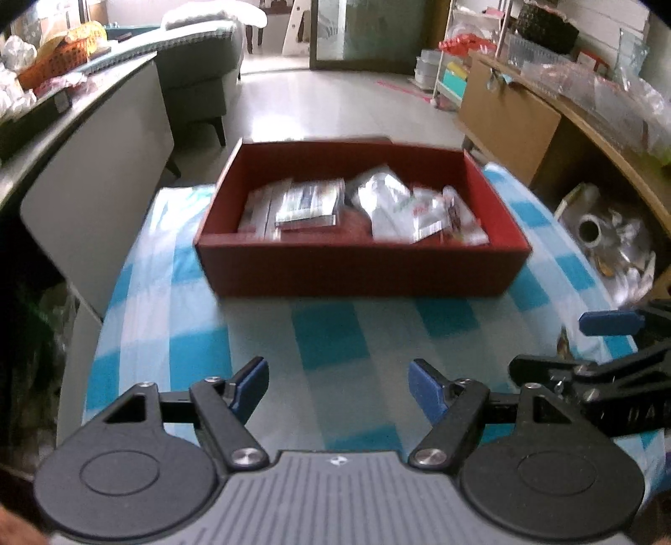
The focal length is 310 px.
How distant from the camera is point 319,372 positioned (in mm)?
238

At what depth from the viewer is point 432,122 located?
1150 mm

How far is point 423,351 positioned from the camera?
254 mm

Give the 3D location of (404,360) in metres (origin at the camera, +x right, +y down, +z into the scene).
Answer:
(0.055, 0.057, 0.248)

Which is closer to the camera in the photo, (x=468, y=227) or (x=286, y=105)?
(x=468, y=227)

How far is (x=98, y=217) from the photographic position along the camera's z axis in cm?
38.4

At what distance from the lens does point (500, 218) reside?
28.0cm

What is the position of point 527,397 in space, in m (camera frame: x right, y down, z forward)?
(0.058, 0.033, 0.079)

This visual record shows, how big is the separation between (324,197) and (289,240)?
0.270ft

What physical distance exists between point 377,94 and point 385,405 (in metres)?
1.518

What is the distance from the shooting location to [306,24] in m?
1.570

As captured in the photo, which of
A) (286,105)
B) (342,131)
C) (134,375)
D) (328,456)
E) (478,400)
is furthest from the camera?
(286,105)

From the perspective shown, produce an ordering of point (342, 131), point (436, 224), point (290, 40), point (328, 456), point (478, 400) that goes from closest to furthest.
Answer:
point (328, 456) → point (478, 400) → point (436, 224) → point (342, 131) → point (290, 40)

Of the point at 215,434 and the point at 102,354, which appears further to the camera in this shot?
the point at 102,354

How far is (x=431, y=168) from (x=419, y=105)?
1.174m

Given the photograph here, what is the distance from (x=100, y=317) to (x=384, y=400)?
434 mm

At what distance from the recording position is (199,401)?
0.083 m

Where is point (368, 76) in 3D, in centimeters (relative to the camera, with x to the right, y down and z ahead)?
(17.7, -125.2, 150.1)

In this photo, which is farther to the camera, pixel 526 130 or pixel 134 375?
pixel 526 130

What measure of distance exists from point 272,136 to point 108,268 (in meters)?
0.777

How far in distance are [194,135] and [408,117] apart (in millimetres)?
870

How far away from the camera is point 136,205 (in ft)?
1.738

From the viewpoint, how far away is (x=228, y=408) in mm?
82
